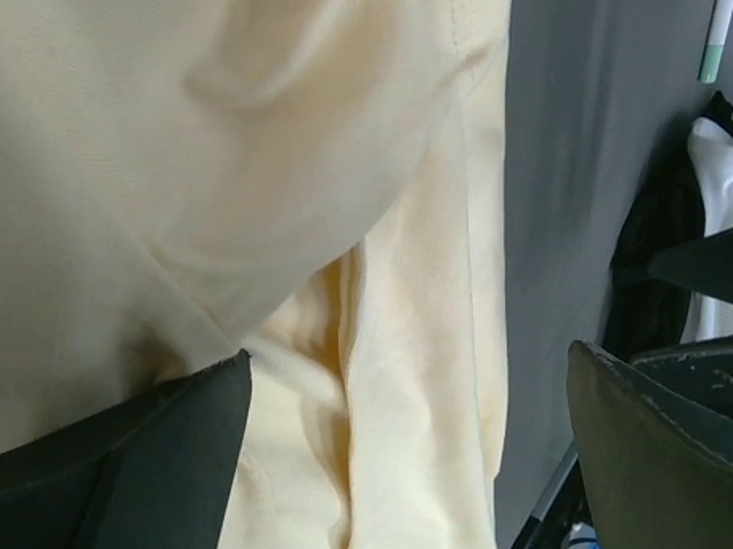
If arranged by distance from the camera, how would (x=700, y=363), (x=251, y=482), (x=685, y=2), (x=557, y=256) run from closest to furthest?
1. (x=251, y=482)
2. (x=700, y=363)
3. (x=557, y=256)
4. (x=685, y=2)

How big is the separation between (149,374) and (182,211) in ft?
0.11

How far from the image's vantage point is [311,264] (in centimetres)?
15.1

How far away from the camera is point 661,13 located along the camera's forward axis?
0.35m

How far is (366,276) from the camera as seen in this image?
17.0 cm

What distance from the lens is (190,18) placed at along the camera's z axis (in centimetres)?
10.4

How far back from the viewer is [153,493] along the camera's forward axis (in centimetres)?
9.5

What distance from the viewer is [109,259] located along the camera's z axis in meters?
0.11

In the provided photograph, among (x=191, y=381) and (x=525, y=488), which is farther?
(x=525, y=488)

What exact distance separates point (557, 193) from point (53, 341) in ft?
0.82

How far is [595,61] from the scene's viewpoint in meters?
0.29

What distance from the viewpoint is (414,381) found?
0.21 metres

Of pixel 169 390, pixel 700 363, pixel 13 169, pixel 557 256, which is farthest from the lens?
pixel 557 256

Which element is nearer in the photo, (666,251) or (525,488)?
(666,251)

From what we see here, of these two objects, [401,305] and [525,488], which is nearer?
[401,305]

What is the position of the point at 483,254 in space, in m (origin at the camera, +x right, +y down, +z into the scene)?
(0.041, -0.007, 0.216)

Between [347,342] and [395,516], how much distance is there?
0.315 feet

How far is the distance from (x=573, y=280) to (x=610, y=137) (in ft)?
0.29

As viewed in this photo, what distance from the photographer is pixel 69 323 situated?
108 millimetres

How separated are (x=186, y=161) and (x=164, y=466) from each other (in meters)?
0.06

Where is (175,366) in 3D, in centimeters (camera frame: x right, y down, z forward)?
(-3.9, 1.9, 13.1)

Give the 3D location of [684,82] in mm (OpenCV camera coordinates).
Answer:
(238, -143, 454)

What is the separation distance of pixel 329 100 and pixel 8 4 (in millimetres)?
68
